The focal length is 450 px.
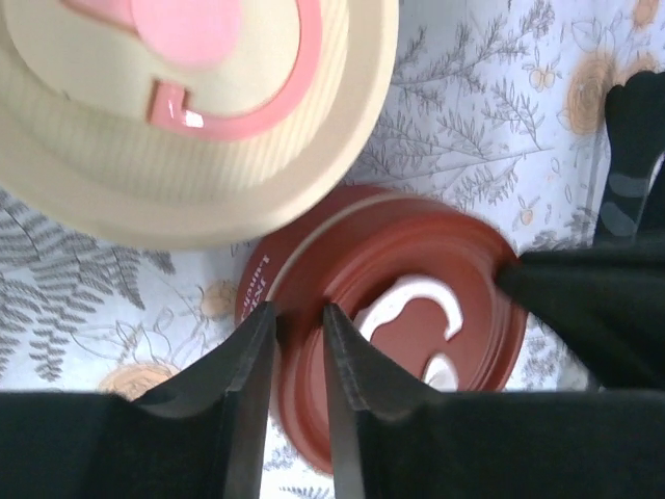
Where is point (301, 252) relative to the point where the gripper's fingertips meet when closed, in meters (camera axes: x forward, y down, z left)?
(0.011, -0.019, 0.000)

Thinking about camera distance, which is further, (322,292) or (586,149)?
(586,149)

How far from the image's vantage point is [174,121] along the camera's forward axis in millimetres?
106

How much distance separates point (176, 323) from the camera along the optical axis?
0.189 m

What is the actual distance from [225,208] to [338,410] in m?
0.061

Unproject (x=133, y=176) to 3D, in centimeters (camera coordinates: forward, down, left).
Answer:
(10.9, -1.8, 5.0)

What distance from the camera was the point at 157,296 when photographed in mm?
181

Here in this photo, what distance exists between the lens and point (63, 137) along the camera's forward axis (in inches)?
3.90

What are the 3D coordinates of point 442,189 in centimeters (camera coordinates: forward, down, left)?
(23.4, -3.1, -5.6)

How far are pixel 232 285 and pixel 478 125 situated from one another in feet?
0.484

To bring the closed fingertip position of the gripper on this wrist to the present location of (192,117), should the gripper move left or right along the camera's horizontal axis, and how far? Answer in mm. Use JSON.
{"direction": "left", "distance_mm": 23}

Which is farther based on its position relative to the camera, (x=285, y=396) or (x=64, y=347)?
(x=64, y=347)

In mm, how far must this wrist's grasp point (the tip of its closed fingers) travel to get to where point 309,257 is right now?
19

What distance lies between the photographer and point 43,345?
16.6cm

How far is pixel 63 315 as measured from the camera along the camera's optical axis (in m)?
0.167

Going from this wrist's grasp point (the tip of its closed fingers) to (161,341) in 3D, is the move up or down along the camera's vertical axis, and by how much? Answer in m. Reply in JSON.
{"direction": "down", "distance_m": 0.019}

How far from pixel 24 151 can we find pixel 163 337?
111 millimetres

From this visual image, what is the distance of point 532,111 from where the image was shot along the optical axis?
24.7cm

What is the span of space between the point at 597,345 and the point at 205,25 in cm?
15.9

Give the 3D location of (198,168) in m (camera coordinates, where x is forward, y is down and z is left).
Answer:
(0.117, -0.021, 0.035)

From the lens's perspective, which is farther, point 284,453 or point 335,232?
point 284,453

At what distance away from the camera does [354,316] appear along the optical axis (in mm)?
155

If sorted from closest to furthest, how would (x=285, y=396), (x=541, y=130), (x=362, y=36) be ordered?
(x=362, y=36)
(x=285, y=396)
(x=541, y=130)

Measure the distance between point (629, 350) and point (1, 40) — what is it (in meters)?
0.192

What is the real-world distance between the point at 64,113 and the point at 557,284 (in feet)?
0.509

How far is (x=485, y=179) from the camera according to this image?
0.807 feet

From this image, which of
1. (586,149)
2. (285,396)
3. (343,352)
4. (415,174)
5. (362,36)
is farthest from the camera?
(586,149)
